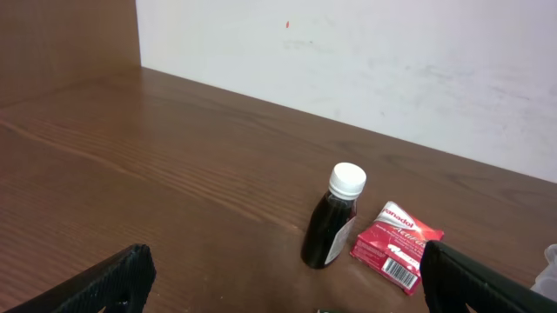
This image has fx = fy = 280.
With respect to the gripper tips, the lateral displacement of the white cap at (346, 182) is 57 millimetres right.
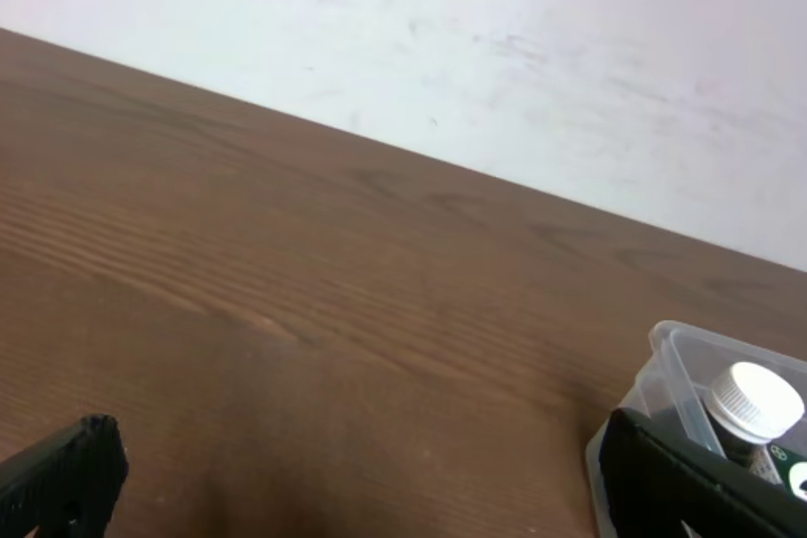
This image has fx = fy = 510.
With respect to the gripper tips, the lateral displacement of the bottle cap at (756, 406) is 172 millimetres right.
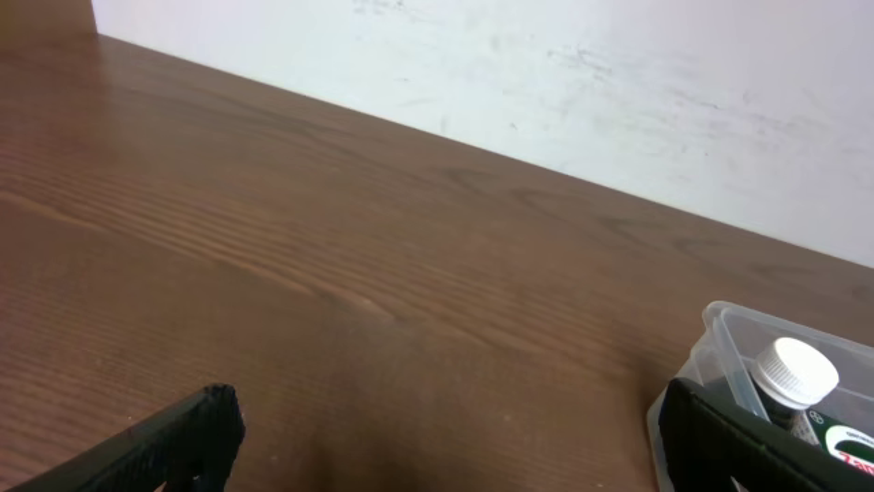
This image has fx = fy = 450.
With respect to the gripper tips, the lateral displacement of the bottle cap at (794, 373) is 171 millimetres right.
